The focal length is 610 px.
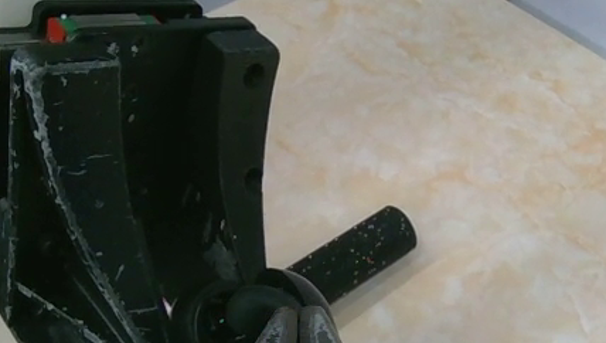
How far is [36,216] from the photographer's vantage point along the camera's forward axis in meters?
0.166

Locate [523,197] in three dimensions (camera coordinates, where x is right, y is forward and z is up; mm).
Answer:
(181, 499, -22)

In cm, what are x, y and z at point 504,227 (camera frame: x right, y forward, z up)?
(16.1, 48.2, -4.5)

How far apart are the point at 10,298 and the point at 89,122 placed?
7.0cm

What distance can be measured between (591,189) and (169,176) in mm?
410

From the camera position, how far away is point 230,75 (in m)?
0.174

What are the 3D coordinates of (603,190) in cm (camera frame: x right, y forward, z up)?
(24.7, 49.5, -1.6)

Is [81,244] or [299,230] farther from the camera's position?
[299,230]

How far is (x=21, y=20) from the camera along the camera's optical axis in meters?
0.155

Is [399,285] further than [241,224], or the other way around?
[399,285]

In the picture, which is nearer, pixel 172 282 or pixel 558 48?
pixel 172 282

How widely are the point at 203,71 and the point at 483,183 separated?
384 millimetres

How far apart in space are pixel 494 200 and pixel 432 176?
5.7 centimetres

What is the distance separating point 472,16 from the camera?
67.4 cm

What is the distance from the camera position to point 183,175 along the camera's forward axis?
0.639ft

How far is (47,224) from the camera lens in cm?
17.0

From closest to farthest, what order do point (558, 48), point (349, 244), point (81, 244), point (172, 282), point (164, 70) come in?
point (81, 244) → point (164, 70) → point (172, 282) → point (349, 244) → point (558, 48)

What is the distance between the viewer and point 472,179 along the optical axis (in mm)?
519

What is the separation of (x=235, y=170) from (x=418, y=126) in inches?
16.04

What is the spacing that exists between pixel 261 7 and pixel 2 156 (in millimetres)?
598

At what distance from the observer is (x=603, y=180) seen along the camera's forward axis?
50.1cm

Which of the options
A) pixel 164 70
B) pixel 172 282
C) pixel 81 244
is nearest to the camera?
pixel 81 244

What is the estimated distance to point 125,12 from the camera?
6.64 inches
